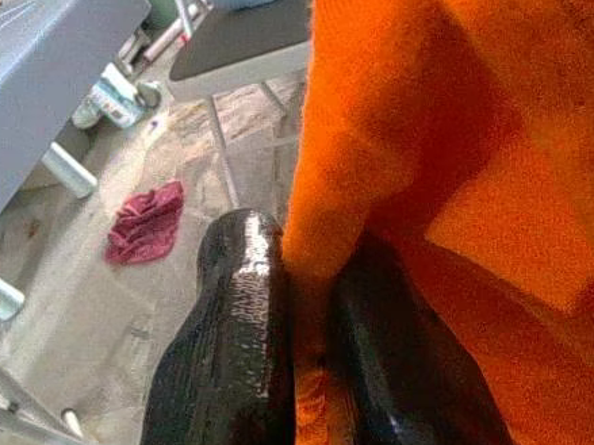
Input: What is the range offset of the surface at (16,75) behind the surface at (263,348)?
Output: 26 centimeters
Input: Let me check the distance from the surface at (65,43) to the surface at (263,348).
Output: 35 centimeters
Input: nearer the camera? the surface at (455,173) or the surface at (4,164)
Output: the surface at (455,173)
